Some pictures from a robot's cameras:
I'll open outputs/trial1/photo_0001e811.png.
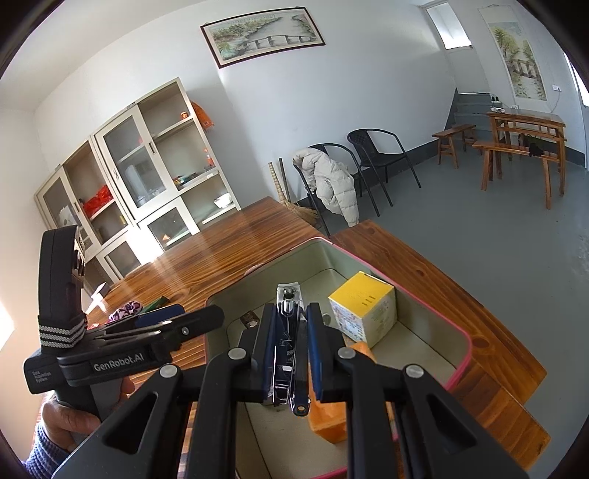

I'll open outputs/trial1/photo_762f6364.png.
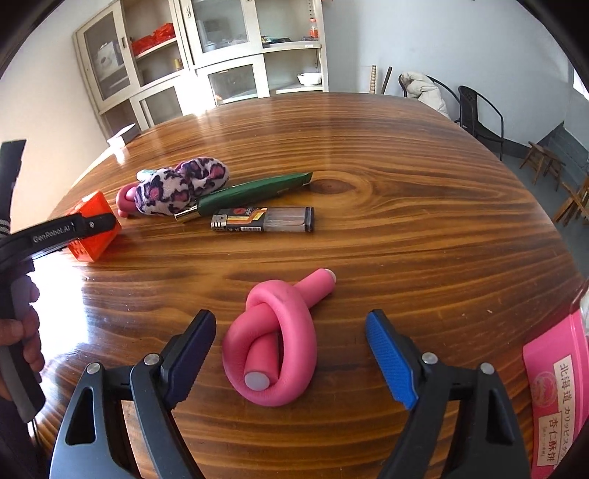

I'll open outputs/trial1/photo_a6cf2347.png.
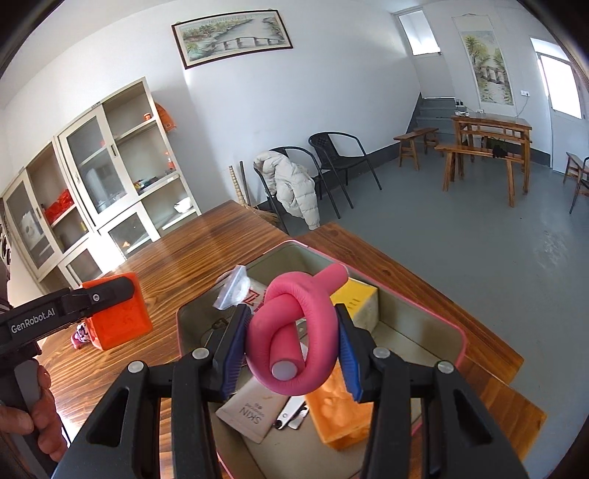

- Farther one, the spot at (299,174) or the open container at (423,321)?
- the spot at (299,174)
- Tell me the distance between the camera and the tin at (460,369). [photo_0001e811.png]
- 0.10 meters
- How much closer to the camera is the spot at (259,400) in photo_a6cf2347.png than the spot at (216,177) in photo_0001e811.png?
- 1.74 meters
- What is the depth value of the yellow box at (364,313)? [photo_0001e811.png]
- 0.18 meters
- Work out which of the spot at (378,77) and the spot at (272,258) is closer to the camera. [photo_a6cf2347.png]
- the spot at (272,258)
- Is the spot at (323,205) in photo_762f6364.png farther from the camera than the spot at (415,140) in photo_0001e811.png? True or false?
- false
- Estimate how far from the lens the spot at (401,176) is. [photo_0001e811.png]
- 2.57 meters
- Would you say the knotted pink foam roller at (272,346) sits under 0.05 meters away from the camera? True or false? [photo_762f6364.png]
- false
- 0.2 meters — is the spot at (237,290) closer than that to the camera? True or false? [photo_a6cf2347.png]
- false
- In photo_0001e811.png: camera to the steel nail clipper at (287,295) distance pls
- 0.11 meters
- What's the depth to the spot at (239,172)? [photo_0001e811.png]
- 2.04 meters
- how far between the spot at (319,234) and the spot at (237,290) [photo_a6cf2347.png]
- 0.79 meters
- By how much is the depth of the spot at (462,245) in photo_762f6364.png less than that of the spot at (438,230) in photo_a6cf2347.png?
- 1.38 meters
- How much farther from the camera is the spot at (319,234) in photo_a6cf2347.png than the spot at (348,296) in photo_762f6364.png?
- 0.88 meters
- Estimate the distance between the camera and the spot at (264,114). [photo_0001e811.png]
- 1.91 meters
